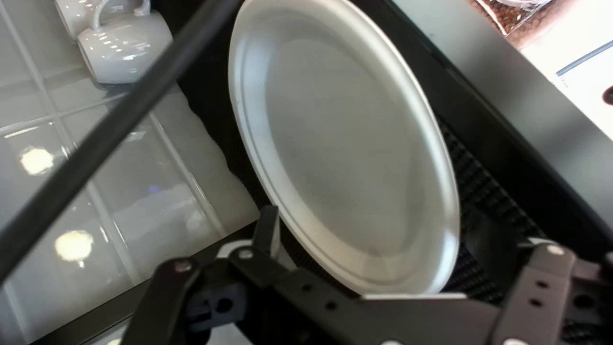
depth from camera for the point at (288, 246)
41.6 centimeters

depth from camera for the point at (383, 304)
9.2 centimeters

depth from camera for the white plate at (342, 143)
21.9 centimeters

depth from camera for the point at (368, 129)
19.1 centimeters

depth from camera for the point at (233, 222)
44.2 centimeters

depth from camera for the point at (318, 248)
29.5 centimeters

